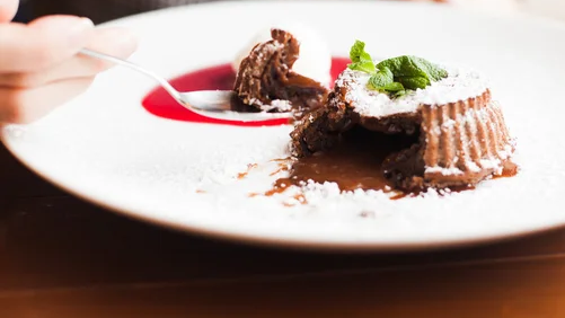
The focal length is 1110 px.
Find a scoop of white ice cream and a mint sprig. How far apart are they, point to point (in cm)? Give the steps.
Scoop of white ice cream: at (307, 52), depth ≈ 49.6 cm
Mint sprig: at (396, 71), depth ≈ 40.8 cm
Gap across the image ≈ 3.7 cm
Depth gap = 49.6 - 40.8 = 8.8 cm
Straight-line distance = sqrt(gap across the image^2 + depth gap^2) = sqrt(3.7^2 + 8.8^2) = 9.5 cm
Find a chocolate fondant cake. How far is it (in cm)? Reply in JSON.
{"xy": [422, 117], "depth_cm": 39.4}
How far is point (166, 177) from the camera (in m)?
0.388
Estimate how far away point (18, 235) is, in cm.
36.4
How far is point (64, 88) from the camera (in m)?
0.386
